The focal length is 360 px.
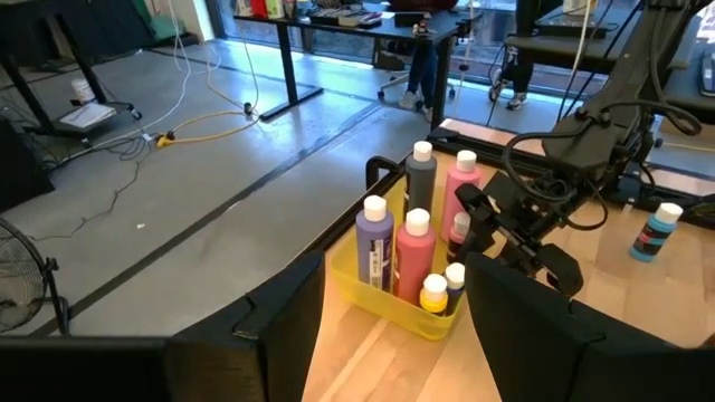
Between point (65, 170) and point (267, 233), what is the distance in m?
1.64

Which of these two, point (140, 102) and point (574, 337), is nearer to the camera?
point (574, 337)

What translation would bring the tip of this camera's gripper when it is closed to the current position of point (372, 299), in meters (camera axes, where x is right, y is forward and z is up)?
(0.006, 0.381, -0.110)

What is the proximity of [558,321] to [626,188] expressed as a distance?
78.5 cm

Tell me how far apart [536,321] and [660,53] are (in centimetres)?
50.3

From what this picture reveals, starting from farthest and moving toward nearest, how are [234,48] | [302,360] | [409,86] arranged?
[234,48]
[409,86]
[302,360]

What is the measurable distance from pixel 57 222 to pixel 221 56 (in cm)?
299.3

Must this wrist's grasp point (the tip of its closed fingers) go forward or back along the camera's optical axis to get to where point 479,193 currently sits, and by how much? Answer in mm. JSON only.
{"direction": "forward", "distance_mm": 360}

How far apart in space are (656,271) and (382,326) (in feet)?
1.45

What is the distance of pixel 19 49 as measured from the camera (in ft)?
11.17

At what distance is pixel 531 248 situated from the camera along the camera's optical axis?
0.41 metres

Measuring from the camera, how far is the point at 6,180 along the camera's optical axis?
6.795ft

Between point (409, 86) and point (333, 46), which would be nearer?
point (409, 86)

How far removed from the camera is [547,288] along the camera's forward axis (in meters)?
0.08

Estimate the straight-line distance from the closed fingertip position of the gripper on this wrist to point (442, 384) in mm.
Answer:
391

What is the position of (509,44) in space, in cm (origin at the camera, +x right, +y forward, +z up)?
(45.7, 110.2, 49.3)

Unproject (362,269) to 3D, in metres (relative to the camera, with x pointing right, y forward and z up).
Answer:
(0.002, 0.499, -0.090)

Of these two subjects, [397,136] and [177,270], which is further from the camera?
[397,136]

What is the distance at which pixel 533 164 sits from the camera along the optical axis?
2.584 ft

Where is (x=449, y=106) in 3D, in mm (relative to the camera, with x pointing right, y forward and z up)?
(746, 3036, 825)

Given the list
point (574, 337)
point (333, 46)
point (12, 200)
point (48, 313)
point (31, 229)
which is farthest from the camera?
point (333, 46)

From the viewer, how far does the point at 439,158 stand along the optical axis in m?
0.84

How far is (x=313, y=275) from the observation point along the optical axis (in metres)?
0.09

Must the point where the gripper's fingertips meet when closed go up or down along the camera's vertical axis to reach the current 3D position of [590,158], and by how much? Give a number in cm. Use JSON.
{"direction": "up", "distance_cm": 6.6}

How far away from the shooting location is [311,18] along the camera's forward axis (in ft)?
7.40

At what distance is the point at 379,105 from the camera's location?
3170 millimetres

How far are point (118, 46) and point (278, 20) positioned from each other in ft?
9.97
